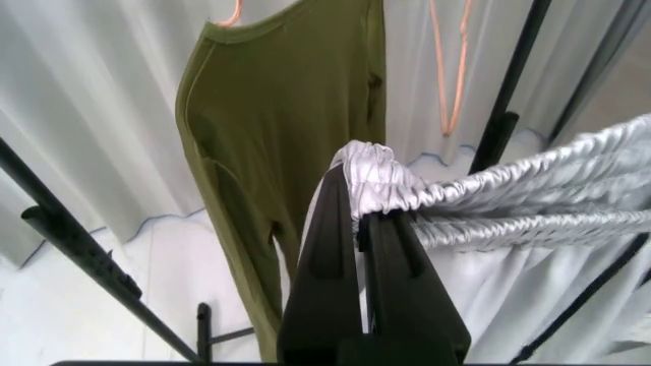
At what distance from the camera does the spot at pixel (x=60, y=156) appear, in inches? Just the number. 38.9
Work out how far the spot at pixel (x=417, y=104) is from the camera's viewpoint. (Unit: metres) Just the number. 1.329
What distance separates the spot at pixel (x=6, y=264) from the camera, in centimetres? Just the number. 117.1
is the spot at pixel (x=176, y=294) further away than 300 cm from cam Nope.
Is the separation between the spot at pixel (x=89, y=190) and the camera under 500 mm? Nope.
